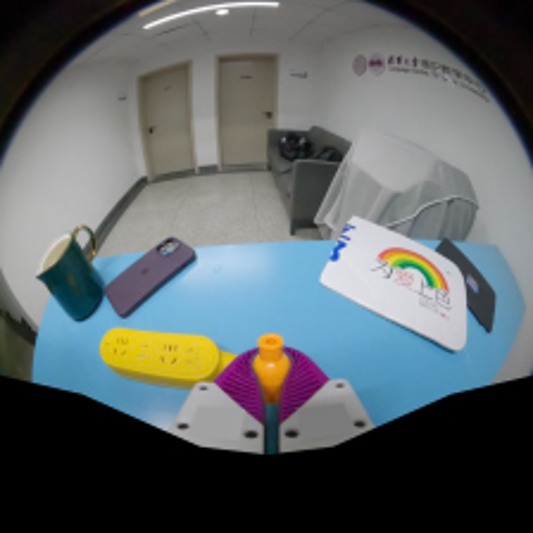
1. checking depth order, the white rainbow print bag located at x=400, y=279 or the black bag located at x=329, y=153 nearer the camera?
the white rainbow print bag
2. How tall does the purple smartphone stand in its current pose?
1.5 centimeters
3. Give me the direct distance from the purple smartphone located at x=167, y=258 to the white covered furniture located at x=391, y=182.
72.5 centimeters
